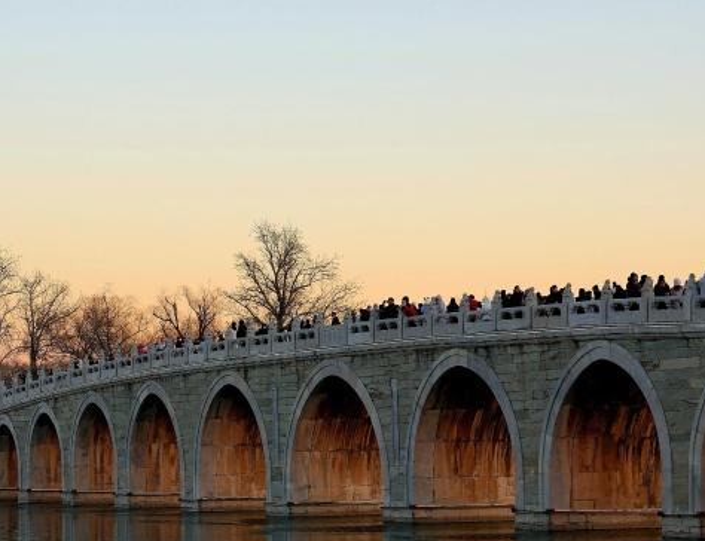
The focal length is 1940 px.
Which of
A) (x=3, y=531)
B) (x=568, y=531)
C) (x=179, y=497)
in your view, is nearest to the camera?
(x=568, y=531)

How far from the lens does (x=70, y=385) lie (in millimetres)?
63176

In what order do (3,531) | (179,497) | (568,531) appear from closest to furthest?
(568,531)
(3,531)
(179,497)

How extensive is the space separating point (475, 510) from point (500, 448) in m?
1.71

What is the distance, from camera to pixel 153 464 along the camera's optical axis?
60703 millimetres

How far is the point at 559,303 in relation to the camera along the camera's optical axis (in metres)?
39.3

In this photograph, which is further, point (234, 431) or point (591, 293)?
point (234, 431)

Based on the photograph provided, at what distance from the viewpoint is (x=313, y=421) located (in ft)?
161

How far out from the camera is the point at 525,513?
40000mm

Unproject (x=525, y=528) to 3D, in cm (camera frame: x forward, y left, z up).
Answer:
(3986, -359, -534)

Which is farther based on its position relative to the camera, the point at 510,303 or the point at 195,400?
the point at 195,400

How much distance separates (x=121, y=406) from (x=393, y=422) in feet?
56.3

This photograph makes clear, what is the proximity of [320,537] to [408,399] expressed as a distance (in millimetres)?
4541

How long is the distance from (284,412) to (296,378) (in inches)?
39.8

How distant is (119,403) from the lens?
59.7 meters

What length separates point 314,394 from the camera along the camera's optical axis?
48.6 m

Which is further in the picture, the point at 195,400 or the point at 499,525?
the point at 195,400

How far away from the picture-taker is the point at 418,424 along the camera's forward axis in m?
43.7

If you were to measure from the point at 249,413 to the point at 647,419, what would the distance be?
55.5ft

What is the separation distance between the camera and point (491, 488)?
150 feet

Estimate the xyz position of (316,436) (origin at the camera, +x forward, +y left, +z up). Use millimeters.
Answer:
(49346, 932, -4238)

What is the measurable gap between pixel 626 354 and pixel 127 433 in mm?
25353

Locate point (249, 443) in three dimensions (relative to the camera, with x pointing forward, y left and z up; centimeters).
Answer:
(5527, 296, -496)
